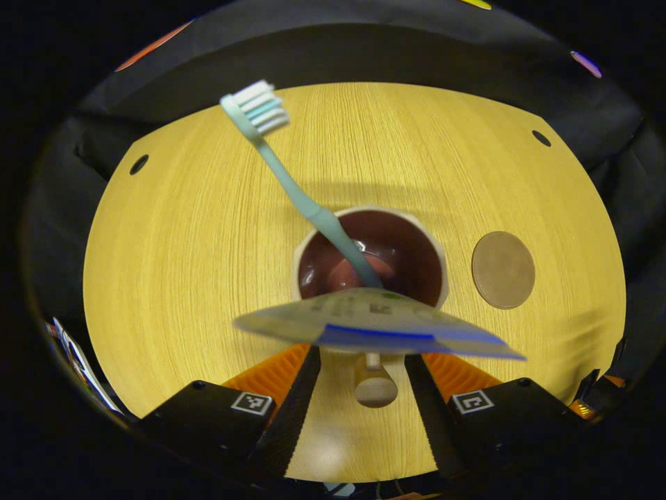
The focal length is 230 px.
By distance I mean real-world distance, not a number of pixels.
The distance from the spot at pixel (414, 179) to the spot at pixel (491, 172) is 14.6 centimeters.
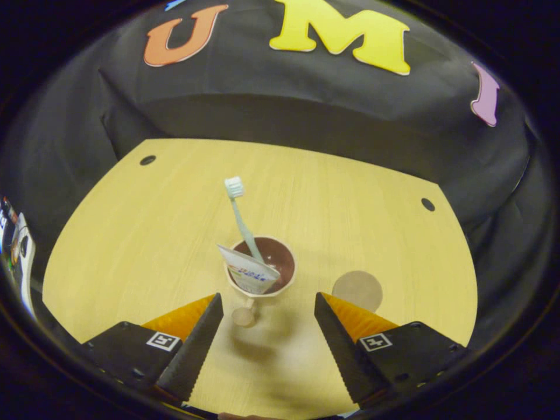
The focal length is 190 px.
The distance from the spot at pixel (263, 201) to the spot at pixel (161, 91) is 58.6 centimeters.
